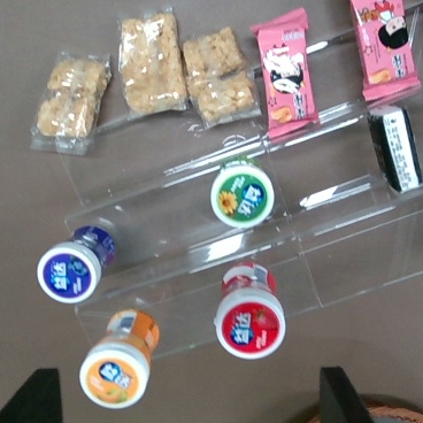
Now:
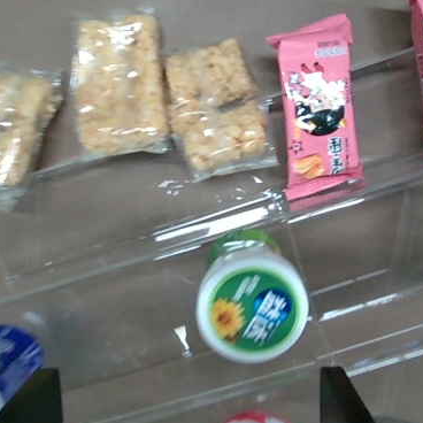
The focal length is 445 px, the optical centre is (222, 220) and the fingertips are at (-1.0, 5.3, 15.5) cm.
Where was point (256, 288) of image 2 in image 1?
[243, 184]
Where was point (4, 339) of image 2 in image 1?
[91, 233]
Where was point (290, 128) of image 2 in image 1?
[268, 89]
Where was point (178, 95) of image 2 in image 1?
[192, 70]
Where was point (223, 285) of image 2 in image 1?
[224, 183]
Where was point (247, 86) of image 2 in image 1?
[239, 61]
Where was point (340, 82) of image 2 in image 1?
[300, 56]
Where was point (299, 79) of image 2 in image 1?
[272, 56]
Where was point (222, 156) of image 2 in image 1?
[224, 110]
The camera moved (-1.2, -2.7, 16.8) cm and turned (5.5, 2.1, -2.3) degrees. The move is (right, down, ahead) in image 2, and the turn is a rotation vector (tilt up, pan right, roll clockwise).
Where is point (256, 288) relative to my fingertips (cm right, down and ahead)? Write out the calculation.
In image 1: (243, 184)
Lens distortion: small
With the camera's turn undone = (243, 184) rotated by (-5.5, -2.1, 2.3) degrees = (227, 227)
Shift in y = 227 - 288 = -61 px
Pixels from centre = 227 - 220 = 7 px
Depth = (focal length × move down - pixels from centre × move ahead) / shift = (445 × (-2.7) - 7 × 16.8) / (-61) = (-1201.5 - 117.6) / (-61) = -1319.1 / (-61) = 21.6 cm
Right of the camera = (x - centre x) × depth / focal length = (256 - 222) × 21.6 / 445 = 1.7 cm
Down from the camera = (y - centre y) × depth / focal length = (288 - 220) × 21.6 / 445 = 3.3 cm
From the fingertips = (right, down, depth) - fingertips = (1.7, 3.3, 21.6) - (-1.0, 5.3, 15.5) = (2.7, -2.0, 6.1) cm
If I closed now, would that point be between the fingertips? no
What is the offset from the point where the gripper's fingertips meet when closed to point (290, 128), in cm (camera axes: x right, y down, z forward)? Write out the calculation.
In image 1: (268, 89)
Lens distortion: small
With the camera's turn undone = (268, 89) rotated by (-5.5, -2.1, 2.3) degrees = (255, 136)
Shift in x = 255 - 290 = -35 px
Pixels from centre = 255 - 222 = 33 px
Depth = (focal length × move right - pixels from centre × move ahead) / shift = (445 × (-1.2) - 33 × 16.8) / (-35) = (-534 - 554.4) / (-35) = -1088.4 / (-35) = 31.1 cm
Right of the camera = (x - centre x) × depth / focal length = (290 - 222) × 31.1 / 445 = 4.8 cm
Down from the camera = (y - centre y) × depth / focal length = (128 - 220) × 31.1 / 445 = -6.4 cm
From the fingertips = (right, down, depth) - fingertips = (4.8, -6.4, 31.1) - (-1.0, 5.3, 15.5) = (5.8, -11.7, 15.6) cm
If I closed now, would that point be between the fingertips? no
